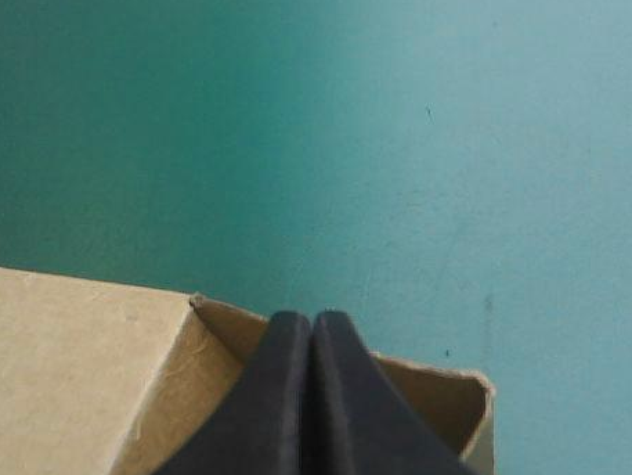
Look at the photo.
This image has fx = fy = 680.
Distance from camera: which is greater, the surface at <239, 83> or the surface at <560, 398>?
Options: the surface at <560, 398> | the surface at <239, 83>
the surface at <239, 83>

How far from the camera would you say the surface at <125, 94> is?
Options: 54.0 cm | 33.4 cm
54.0 cm

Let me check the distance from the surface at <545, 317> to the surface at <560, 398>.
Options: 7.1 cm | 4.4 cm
4.4 cm

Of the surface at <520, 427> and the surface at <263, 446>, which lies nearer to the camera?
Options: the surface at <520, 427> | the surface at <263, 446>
the surface at <263, 446>

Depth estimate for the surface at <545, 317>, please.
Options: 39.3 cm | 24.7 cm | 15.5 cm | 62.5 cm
39.3 cm

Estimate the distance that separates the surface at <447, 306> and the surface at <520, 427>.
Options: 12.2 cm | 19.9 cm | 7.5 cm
7.5 cm

